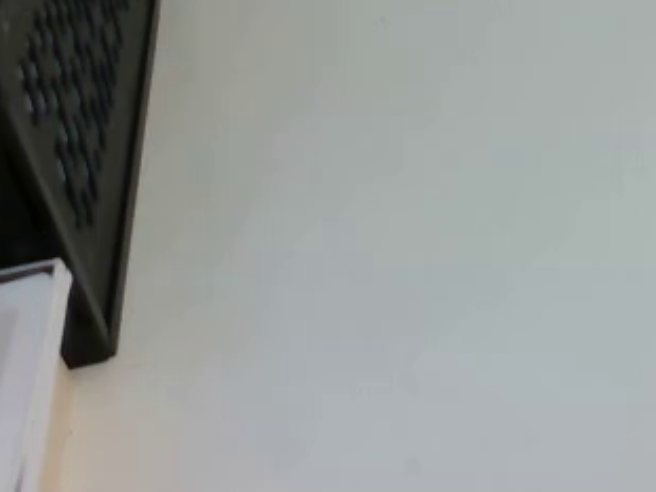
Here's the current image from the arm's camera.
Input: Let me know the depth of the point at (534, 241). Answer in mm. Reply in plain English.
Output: The distance between the lens and the point at (534, 241) is 385 millimeters.
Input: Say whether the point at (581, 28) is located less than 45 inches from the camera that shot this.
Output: yes
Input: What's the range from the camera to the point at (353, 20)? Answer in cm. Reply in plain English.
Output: The point at (353, 20) has a depth from the camera of 49.7 centimeters.
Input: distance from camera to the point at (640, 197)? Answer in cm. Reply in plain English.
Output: Seen from the camera, the point at (640, 197) lies at a depth of 39.1 centimeters.
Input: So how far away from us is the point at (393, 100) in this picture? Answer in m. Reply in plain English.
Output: Looking through the camera, the point at (393, 100) is about 0.453 meters away.
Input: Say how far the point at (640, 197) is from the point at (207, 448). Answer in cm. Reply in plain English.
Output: The real-world distance between the point at (640, 197) and the point at (207, 448) is approximately 15.3 centimeters.
